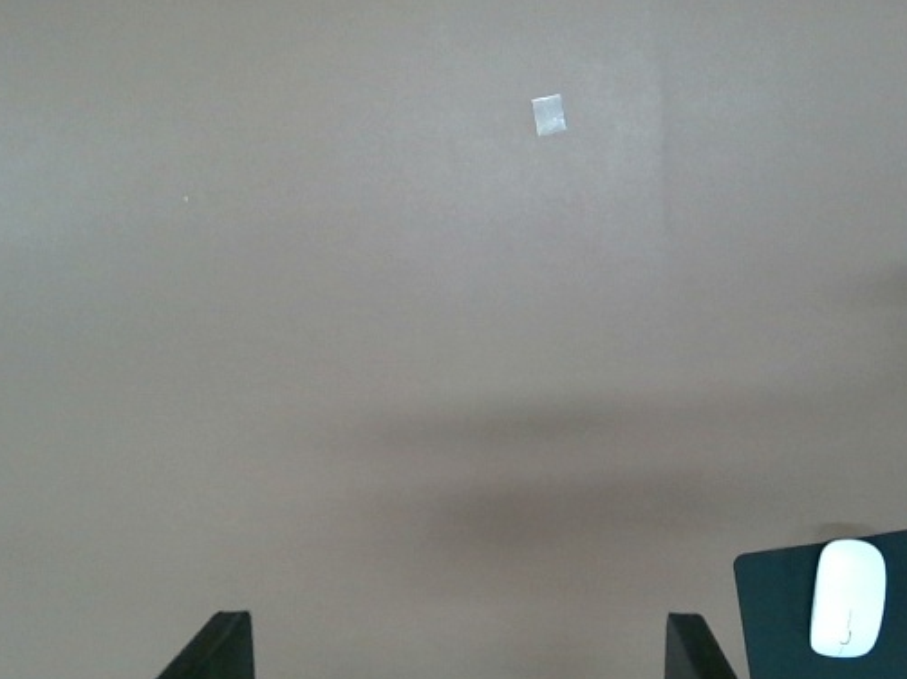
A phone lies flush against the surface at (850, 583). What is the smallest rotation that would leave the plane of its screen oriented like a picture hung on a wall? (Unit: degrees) 88°
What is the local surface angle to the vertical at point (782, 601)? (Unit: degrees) 89°
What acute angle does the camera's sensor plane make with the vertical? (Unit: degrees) 78°
